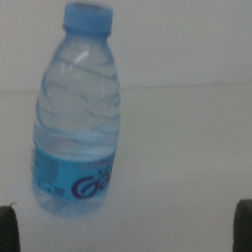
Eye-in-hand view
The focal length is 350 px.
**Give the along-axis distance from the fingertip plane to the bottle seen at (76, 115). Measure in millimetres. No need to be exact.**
125

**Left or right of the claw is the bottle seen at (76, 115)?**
left

